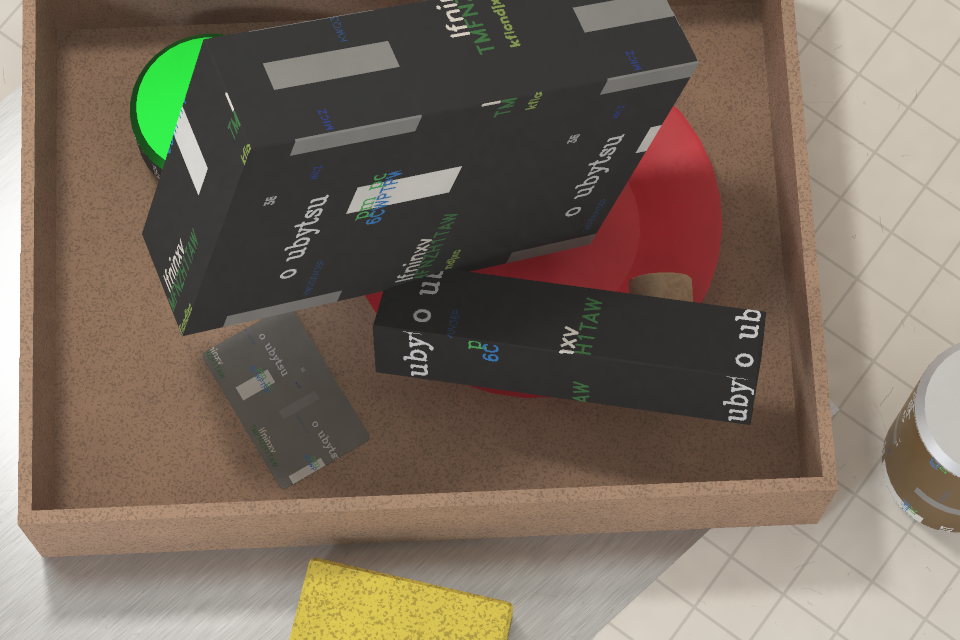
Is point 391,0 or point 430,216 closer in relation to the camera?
point 430,216

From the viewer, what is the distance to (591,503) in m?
1.242

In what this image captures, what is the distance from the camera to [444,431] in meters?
1.320

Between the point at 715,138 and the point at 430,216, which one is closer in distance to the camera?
the point at 430,216

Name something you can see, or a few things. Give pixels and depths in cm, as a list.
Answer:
- box (403, 147): 113.9 cm

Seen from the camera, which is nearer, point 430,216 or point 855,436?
point 430,216

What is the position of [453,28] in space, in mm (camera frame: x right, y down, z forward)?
(-12, -132, 1149)

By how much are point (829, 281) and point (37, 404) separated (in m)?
0.421

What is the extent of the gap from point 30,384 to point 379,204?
0.208 metres

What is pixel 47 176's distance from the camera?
4.359 feet

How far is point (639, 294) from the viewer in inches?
50.95

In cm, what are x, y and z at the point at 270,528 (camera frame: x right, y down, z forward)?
(-10.4, 10.4, 126.2)

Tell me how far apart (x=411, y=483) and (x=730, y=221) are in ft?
0.731

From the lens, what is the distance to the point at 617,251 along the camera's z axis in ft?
4.415

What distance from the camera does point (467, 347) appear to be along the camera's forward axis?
124.7 cm

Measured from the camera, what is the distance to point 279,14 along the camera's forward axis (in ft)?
4.527

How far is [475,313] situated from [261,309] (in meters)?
0.107

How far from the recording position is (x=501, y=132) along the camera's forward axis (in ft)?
3.818
